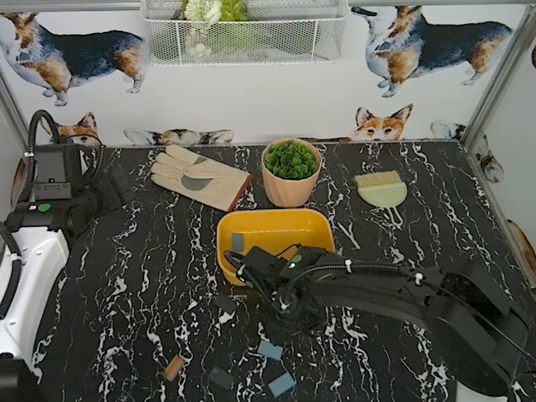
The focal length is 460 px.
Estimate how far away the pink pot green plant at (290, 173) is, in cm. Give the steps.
True size: about 12.8 cm
Opposite edges: (262, 173), (318, 173)
Apparent size = 318 - 262 = 56 px
Distance from the camera = focal length * true size / apparent size = 460 * 12.8 / 56 = 105.1 cm
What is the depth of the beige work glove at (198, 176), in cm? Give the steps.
True size: about 24.4 cm
Opposite edges: (155, 159), (240, 194)
Apparent size = sqrt((240 - 155)^2 + (194 - 159)^2) = 92 px
Distance from the camera = focal length * true size / apparent size = 460 * 24.4 / 92 = 122.0 cm
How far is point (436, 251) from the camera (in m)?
1.03
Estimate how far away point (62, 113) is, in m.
1.18
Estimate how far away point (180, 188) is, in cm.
114.0
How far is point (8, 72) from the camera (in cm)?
108.6
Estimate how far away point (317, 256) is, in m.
0.66
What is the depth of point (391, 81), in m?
1.15
